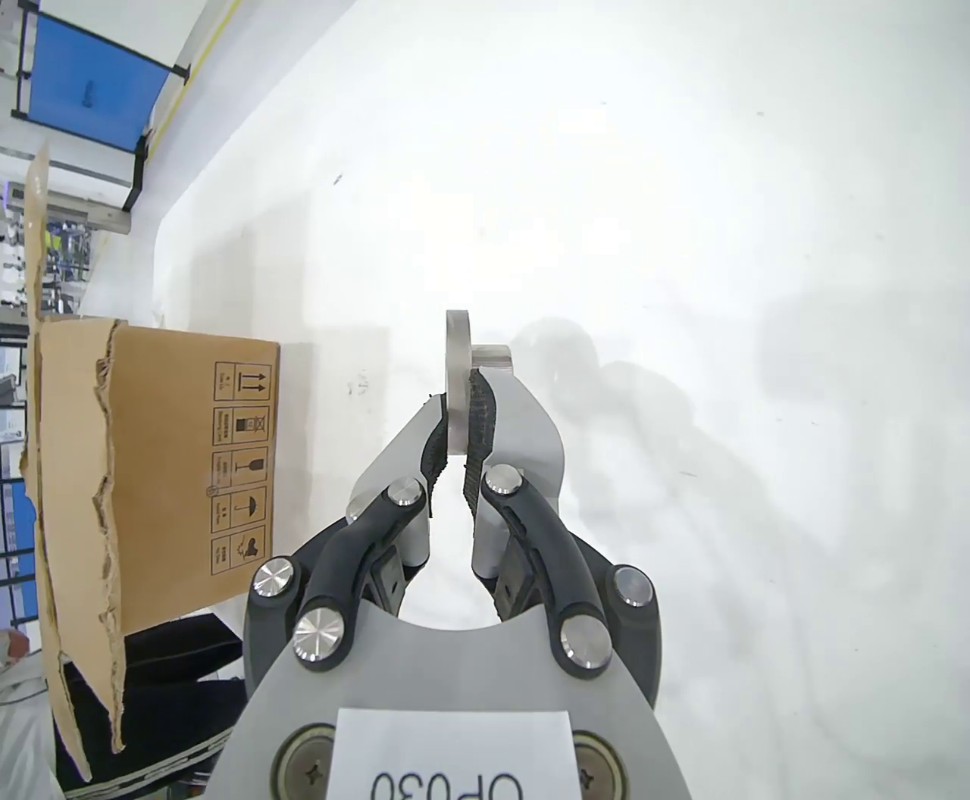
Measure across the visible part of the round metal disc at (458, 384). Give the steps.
Actual span ≈ 4.8 cm
Opposite edges: (458, 310), (458, 454)
Span in the image = 454 − 310 = 144 px
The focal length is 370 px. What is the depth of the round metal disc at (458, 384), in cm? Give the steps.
Depth = focal length × actual span / span in the image = 370 × 4.8 / 144 = 12.3 cm
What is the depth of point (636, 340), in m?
0.153
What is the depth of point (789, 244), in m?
0.119
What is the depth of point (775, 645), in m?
0.123
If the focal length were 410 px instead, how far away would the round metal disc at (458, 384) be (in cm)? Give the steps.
Depth = focal length × actual span / span in the image = 410 × 4.8 / 144 = 13.7 cm
